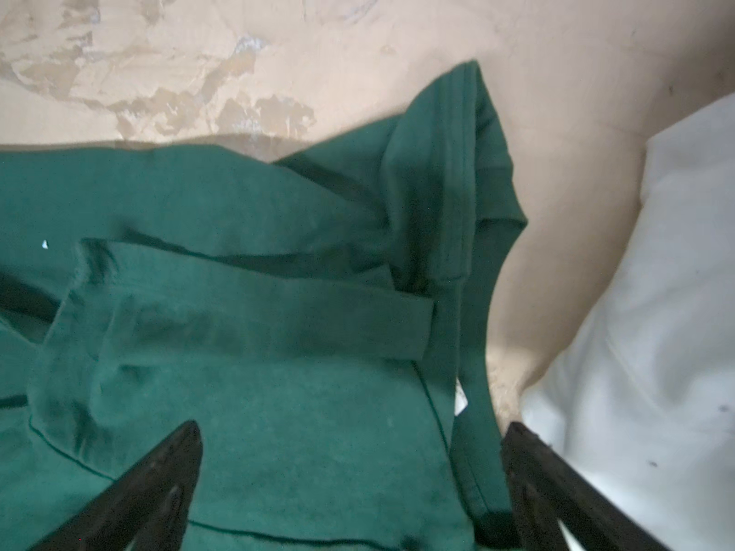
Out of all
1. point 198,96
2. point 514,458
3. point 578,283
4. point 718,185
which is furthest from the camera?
point 198,96

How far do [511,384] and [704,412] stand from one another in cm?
7.0

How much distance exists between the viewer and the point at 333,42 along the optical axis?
0.18 meters

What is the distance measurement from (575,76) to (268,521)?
0.897 ft

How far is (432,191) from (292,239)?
78 millimetres

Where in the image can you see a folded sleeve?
(251, 334)

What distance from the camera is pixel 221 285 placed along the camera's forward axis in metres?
0.16

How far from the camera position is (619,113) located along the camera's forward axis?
17.2 cm

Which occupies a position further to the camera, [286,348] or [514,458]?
[286,348]

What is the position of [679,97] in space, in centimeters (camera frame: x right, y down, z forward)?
(16.5, -8.8, 17.2)

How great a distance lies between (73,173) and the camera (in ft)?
0.59

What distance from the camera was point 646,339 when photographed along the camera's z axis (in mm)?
113

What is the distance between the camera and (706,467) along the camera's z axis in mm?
108

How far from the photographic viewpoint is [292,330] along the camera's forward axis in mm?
154

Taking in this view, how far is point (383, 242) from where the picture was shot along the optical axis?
16.6 centimetres

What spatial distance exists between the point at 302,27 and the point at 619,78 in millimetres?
182

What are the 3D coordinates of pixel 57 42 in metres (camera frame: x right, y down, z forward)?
(-0.207, -0.146, 0.195)
